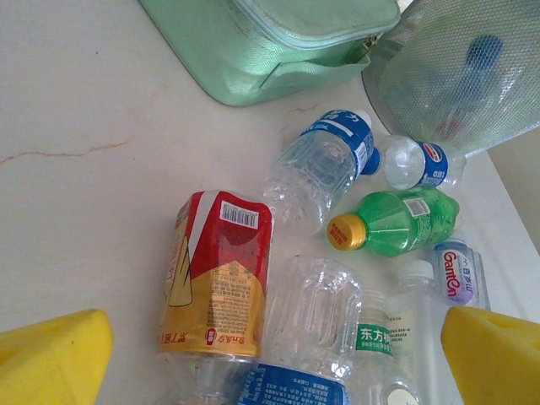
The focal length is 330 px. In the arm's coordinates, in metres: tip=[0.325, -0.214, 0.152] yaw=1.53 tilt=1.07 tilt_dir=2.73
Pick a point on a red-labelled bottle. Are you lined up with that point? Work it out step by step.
Red-labelled bottle: pixel (221, 270)
Spot straight below the gripper: (172, 350)
Gap right in the image ≈ 0.016 m
Gap up in the image ≈ 0.039 m
Image right, in the arm's axes = (cos(yaw), sin(yaw)) = (cos(1.53), sin(1.53)) = (0.041, 0.999)
Image up, in the arm's axes = (-sin(yaw), cos(yaw)) = (-0.999, 0.041)
Move = gap right × image right + gap up × image up = 0.016 × (0.041, 0.999) + 0.039 × (-0.999, 0.041) = (-0.038, 0.018) m
Target = tip + move = (0.325, -0.214) + (-0.038, 0.018) = (0.287, -0.196) m
Distance to move = √((-0.038)² + 0.018²) = 0.042 m
Lined up (within 0.02 m)? 0.042 ≥ 0.02, so no
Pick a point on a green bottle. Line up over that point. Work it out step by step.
Green bottle: pixel (396, 224)
Spot straight below the gripper: (172, 350)
Gap right in the image ≈ 0.175 m
Gap up in the image ≈ 0.105 m
Image right, in the arm's axes = (cos(yaw), sin(yaw)) = (cos(1.53), sin(1.53)) = (0.041, 0.999)
Image up, in the arm's axes = (-sin(yaw), cos(yaw)) = (-0.999, 0.041)
Move = gap right × image right + gap up × image up = 0.175 × (0.041, 0.999) + 0.105 × (-0.999, 0.041) = (-0.098, 0.179) m
Target = tip + move = (0.325, -0.214) + (-0.098, 0.179) = (0.227, -0.035) m
Distance to move = √((-0.098)² + 0.179²) = 0.204 m
Lined up before moving (within 0.02 m)? 0.204 ≥ 0.02, so no
